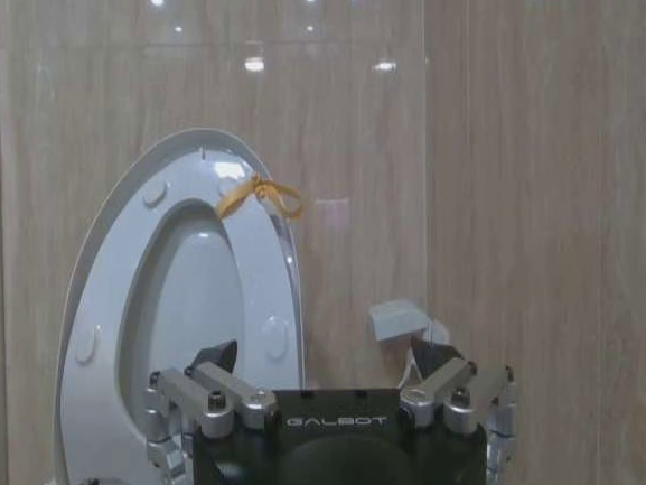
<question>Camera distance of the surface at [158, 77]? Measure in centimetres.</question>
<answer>approx. 89.0 cm</answer>
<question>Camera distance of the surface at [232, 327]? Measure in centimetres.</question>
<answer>approx. 62.0 cm</answer>
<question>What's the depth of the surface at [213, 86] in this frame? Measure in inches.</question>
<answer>approx. 35.3 in</answer>
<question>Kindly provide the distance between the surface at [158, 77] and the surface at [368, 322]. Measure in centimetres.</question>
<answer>approx. 70.1 cm</answer>
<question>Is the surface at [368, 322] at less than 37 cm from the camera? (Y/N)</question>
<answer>N</answer>
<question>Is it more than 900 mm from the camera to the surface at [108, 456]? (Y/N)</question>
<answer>N</answer>
